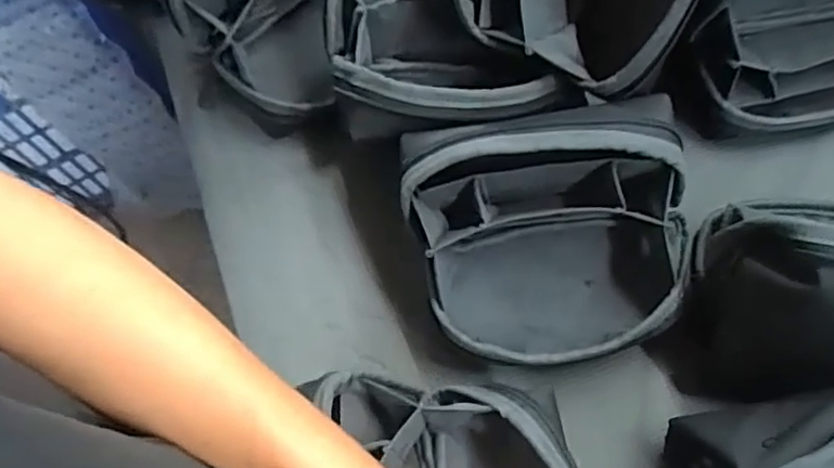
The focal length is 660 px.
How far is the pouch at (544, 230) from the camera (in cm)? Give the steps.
Edges: (405, 220), (685, 222)
Physical size ≈ 17.0 cm
Size in the image = √((685 − 405)² + (222 − 220)²) = 280 px
Distance = focal length × physical size ÷ size in the image = 660 × 17.0 ÷ 280 = 40.1 cm
